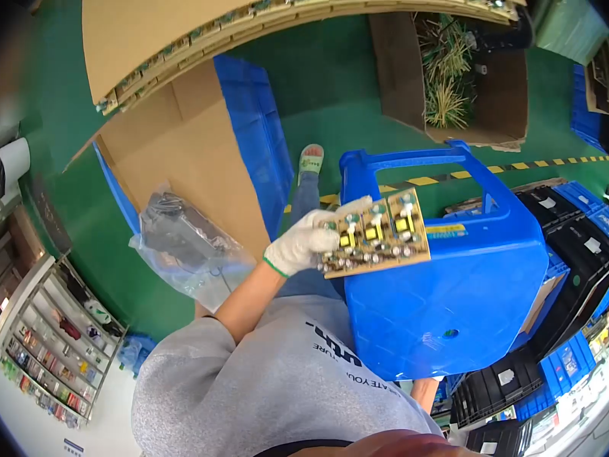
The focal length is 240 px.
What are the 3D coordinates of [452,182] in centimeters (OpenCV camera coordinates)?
(73.0, -22.9, 98.1)

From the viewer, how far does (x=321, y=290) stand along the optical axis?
495 mm

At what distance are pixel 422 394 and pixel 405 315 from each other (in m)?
0.236

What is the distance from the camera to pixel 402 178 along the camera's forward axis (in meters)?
0.994

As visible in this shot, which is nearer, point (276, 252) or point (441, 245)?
point (441, 245)

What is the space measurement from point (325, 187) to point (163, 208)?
0.645 metres

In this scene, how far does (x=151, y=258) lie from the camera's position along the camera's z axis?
548 mm

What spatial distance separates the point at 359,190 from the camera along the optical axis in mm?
428

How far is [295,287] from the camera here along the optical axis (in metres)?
0.494

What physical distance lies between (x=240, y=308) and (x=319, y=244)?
163 millimetres

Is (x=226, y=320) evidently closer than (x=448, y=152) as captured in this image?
Yes

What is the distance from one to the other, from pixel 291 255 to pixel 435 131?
63.8cm

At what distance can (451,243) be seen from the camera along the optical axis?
0.755 feet

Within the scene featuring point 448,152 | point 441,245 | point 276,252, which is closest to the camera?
point 441,245

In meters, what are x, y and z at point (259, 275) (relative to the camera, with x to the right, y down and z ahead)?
(-0.064, 0.067, 0.330)

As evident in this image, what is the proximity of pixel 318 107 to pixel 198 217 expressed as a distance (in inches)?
24.59

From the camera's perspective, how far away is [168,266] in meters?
0.572

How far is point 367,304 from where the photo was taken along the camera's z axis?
0.270 m

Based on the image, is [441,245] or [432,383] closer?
[441,245]

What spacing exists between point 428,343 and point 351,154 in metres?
0.496

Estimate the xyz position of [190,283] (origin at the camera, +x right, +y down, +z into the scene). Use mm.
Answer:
(-322, 153, 597)

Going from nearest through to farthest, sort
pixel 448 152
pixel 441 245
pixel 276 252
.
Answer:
pixel 441 245 < pixel 276 252 < pixel 448 152

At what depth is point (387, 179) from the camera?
39.61 inches
